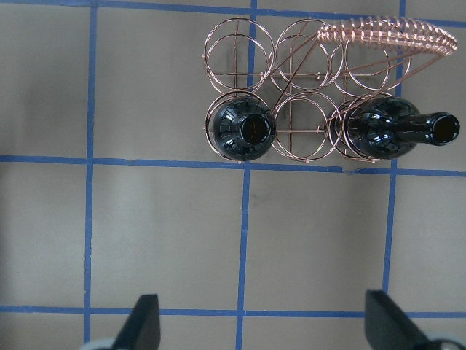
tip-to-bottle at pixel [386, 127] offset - 14.9 centimetres to the right, 9.1 centimetres up, 20.6 centimetres forward
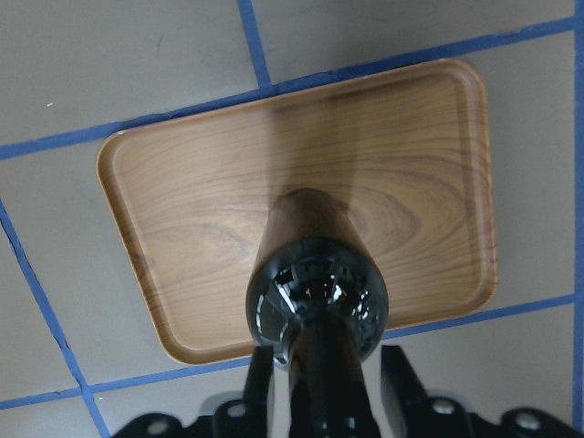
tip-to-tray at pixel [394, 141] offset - 6.8 centimetres to the right, 10.1 centimetres up, 19.1 centimetres forward
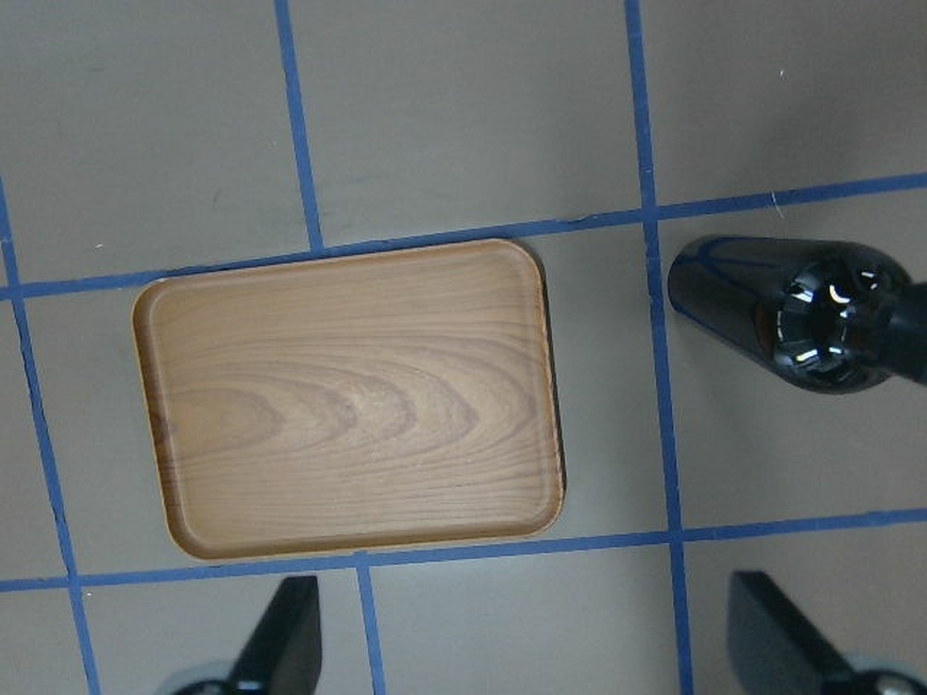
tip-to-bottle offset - 14.8 centimetres to the right, 5.8 centimetres up, 14.2 centimetres forward
